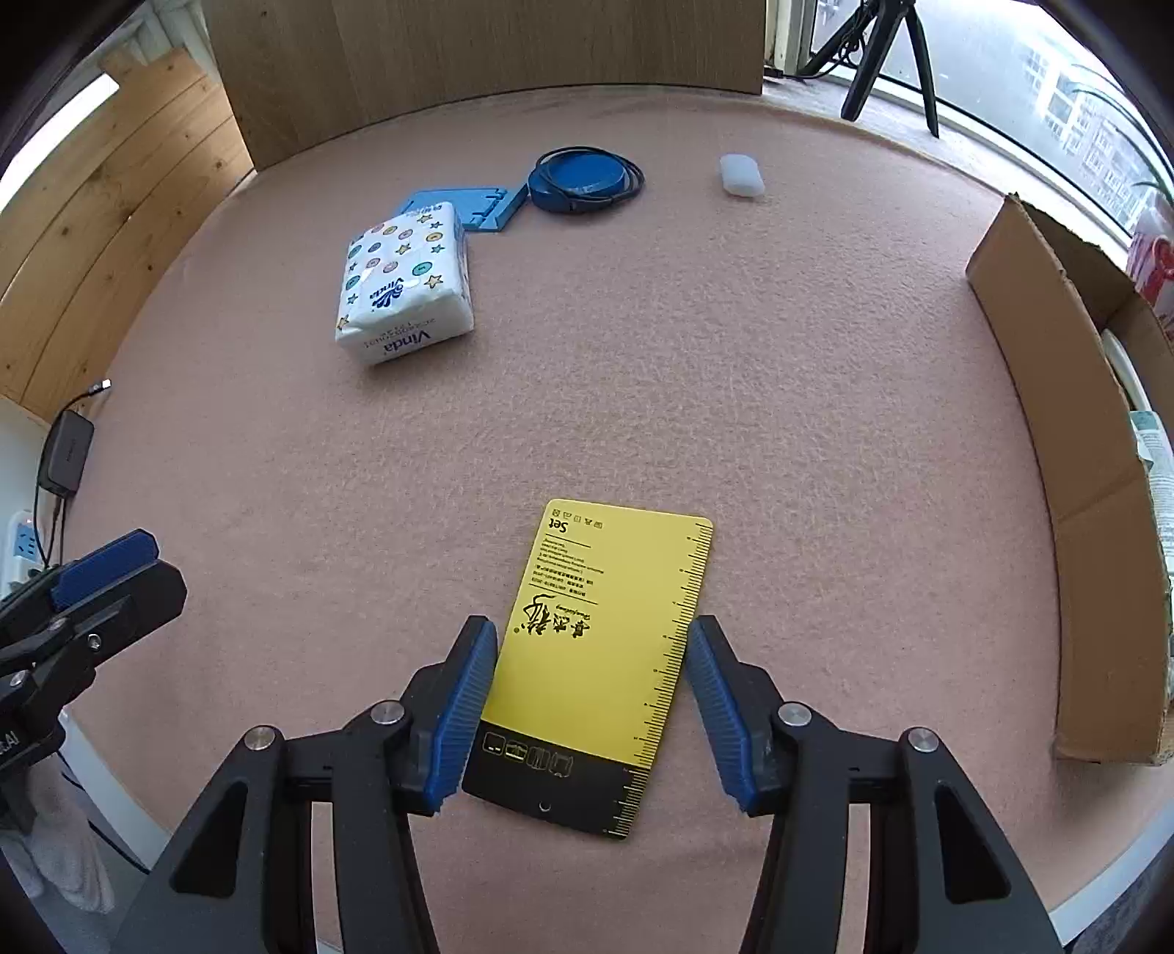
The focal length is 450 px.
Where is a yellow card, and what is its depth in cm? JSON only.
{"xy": [602, 624], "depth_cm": 11.8}
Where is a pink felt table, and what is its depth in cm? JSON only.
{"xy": [808, 441], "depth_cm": 14.1}
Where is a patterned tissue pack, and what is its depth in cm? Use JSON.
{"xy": [404, 294], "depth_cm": 14.5}
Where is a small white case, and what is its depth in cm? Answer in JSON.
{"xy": [742, 175], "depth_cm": 18.0}
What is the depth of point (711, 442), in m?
0.14
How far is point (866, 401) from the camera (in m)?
0.14
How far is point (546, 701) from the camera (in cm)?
11.3
